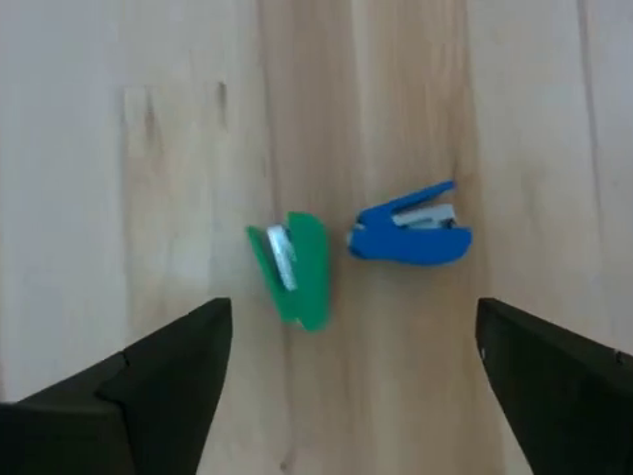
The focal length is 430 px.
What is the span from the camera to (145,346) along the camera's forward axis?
3.00 inches

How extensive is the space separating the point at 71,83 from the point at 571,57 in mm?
188

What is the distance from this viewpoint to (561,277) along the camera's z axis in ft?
0.52

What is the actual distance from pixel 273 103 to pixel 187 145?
0.04 meters

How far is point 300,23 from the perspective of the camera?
0.522ft

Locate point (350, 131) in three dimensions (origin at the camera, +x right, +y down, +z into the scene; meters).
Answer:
(0.012, -0.039, 0.158)

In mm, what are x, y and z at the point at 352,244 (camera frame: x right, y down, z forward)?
(12, 2, 140)

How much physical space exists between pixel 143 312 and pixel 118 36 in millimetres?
101

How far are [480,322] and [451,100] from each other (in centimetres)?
9.1

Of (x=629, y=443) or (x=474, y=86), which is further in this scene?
(x=474, y=86)

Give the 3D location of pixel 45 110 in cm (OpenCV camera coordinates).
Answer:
(-9.8, -4.6, 15.3)

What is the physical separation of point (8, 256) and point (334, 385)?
0.409ft

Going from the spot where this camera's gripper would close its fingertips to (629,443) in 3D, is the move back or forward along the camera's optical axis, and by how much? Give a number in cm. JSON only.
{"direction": "back", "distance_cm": 4.8}

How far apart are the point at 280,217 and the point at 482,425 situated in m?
0.11

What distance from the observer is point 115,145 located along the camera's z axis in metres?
0.15

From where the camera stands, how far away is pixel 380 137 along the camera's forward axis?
15.8cm

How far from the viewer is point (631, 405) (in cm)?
6.1

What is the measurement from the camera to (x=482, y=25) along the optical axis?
16.2 cm

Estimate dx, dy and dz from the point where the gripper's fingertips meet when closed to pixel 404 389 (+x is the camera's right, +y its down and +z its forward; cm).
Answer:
(2.1, 3.5, 4.5)

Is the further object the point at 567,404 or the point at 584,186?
the point at 584,186

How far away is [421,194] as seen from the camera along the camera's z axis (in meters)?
0.15

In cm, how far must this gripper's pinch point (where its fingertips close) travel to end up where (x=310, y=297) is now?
3.1

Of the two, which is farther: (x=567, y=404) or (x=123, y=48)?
(x=123, y=48)

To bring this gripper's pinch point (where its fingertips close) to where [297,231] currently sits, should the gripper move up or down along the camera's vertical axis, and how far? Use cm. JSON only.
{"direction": "up", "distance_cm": 2.2}

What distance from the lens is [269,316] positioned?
153 millimetres
